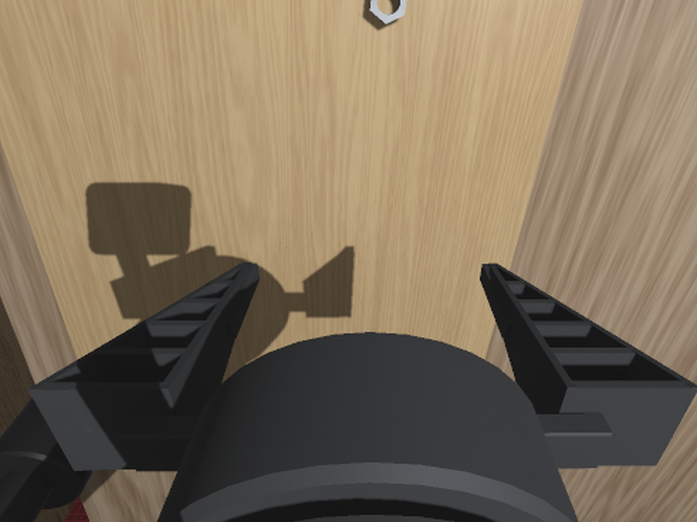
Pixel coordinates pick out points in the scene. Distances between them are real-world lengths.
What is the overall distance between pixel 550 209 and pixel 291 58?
8.07 inches

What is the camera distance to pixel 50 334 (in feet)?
1.193

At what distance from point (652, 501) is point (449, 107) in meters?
0.550

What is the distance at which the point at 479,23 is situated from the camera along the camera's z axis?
236mm

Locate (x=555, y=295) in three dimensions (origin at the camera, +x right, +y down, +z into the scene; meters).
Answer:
(0.172, 0.028, 0.342)

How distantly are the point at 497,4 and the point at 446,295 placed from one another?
20.7 centimetres

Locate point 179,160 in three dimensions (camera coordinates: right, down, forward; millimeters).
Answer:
(-109, -66, 284)

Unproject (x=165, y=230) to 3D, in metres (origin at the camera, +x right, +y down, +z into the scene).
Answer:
(-0.128, -0.023, 0.312)

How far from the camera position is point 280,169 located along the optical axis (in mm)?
286

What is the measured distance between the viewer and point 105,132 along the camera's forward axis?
275mm

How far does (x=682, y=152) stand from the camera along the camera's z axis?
275mm

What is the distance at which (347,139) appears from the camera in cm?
27.4

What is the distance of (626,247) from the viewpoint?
317 mm

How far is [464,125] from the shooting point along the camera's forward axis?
0.268m

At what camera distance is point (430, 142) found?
274mm
